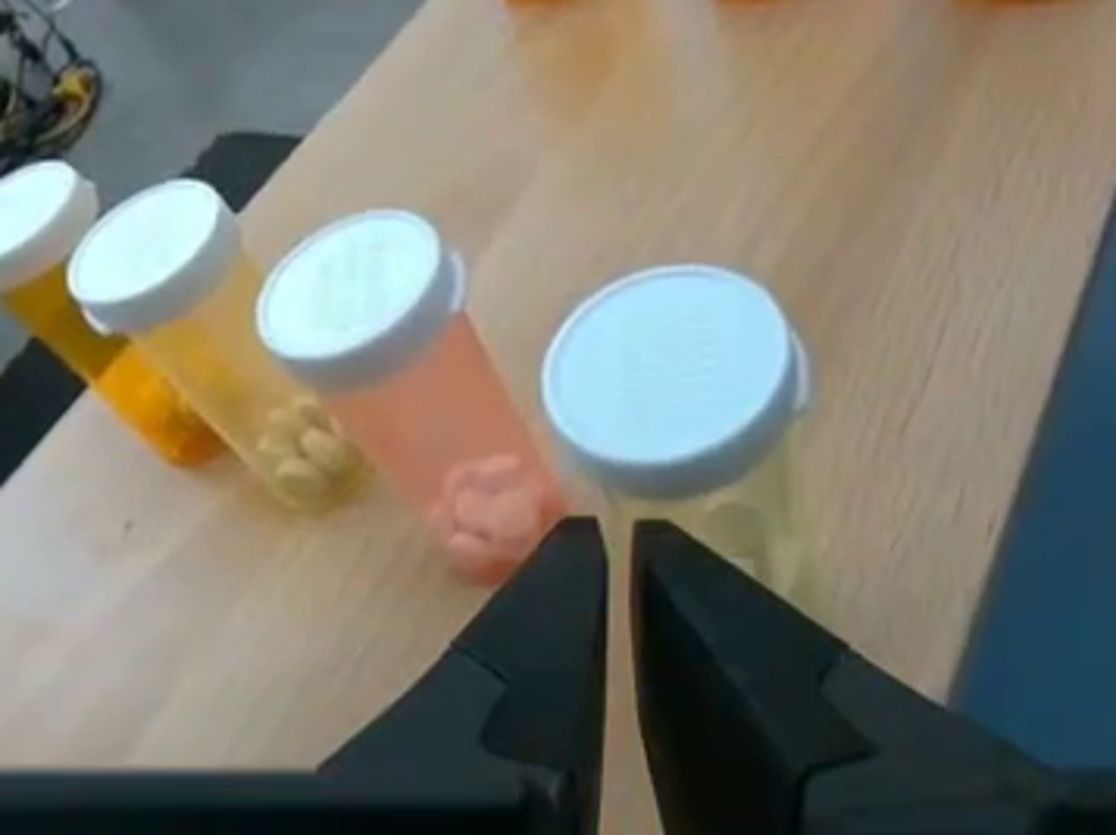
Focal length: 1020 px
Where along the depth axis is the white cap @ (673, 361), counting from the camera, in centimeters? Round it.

10

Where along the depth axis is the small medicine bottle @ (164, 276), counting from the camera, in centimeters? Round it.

15

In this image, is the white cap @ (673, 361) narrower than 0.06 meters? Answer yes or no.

Yes

